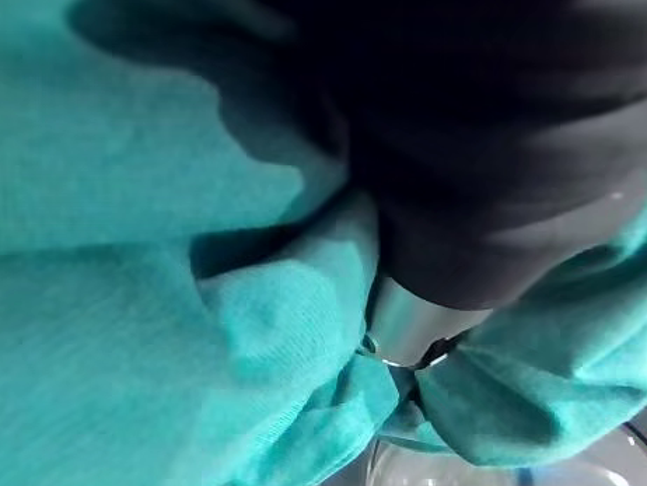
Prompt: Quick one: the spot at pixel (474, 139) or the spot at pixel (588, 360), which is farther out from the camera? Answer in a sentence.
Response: Between the spot at pixel (588, 360) and the spot at pixel (474, 139), the one lying at greater depth is the spot at pixel (588, 360).

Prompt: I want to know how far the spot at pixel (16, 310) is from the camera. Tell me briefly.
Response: The depth of the spot at pixel (16, 310) is 2.1 inches.

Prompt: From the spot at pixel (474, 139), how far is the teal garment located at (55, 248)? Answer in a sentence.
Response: A string stretched from the spot at pixel (474, 139) to the teal garment located at (55, 248) would measure 2.3 inches.

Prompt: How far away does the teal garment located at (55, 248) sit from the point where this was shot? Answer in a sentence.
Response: The distance between the lens and the teal garment located at (55, 248) is 2.2 inches.

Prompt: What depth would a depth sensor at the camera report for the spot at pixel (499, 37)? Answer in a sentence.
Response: In camera coordinates, the spot at pixel (499, 37) has a depth of 2.1 inches.

